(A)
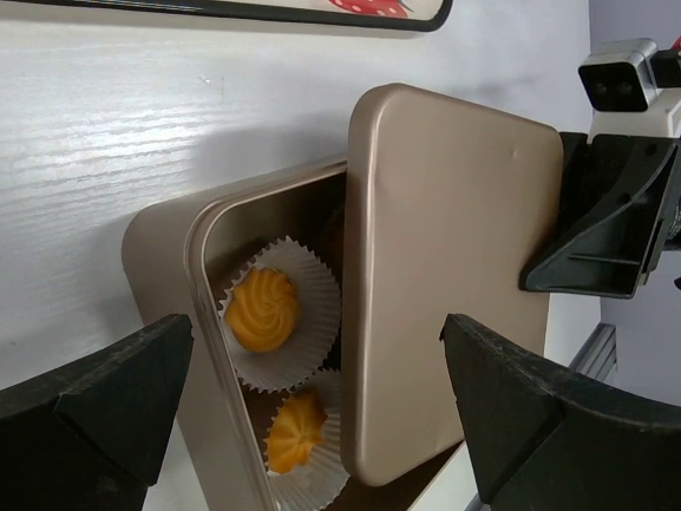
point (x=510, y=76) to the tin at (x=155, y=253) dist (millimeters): 395
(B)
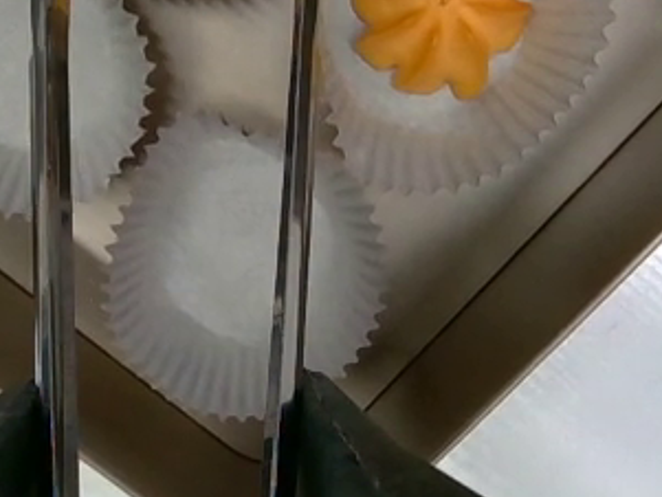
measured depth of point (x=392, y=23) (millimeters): 213
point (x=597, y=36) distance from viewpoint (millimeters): 208
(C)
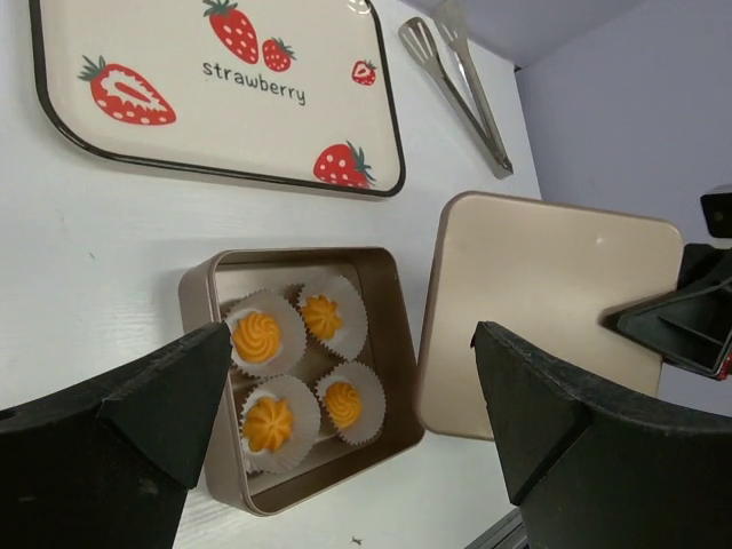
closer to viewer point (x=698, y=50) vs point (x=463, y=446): point (x=463, y=446)
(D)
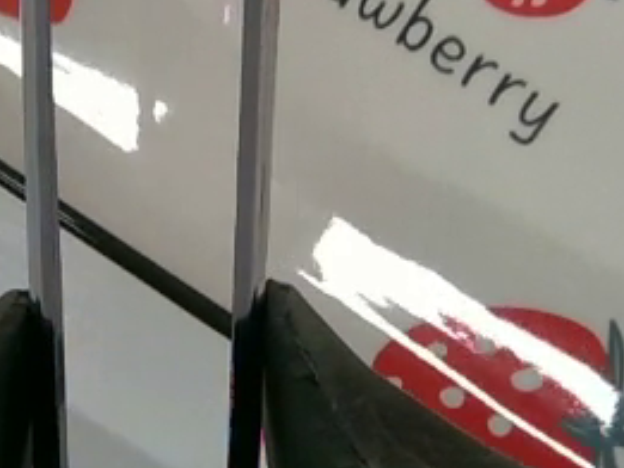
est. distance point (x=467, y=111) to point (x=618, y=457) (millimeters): 112
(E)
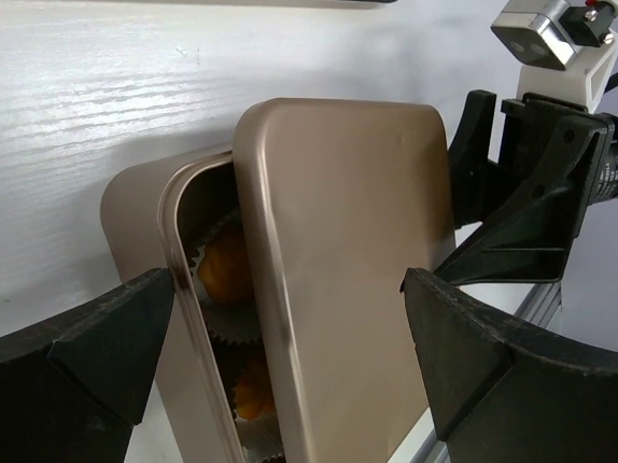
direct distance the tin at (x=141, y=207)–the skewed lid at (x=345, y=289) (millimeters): 92
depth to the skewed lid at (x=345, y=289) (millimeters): 188
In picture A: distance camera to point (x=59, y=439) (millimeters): 76
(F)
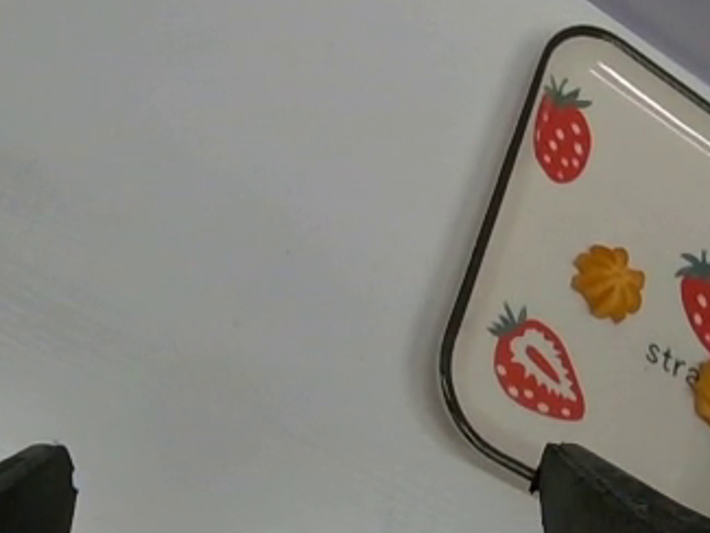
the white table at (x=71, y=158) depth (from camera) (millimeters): 369
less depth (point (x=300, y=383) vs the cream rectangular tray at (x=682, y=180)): point (x=300, y=383)
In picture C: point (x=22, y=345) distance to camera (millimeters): 267
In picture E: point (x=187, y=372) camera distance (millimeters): 169
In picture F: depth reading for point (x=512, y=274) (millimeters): 442
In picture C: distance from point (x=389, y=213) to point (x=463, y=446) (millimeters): 288
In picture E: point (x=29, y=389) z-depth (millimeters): 71
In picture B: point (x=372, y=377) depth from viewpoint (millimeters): 245
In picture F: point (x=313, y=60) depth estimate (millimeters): 435
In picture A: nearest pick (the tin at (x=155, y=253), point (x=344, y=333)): tin at (x=155, y=253)
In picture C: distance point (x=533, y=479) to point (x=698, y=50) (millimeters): 831
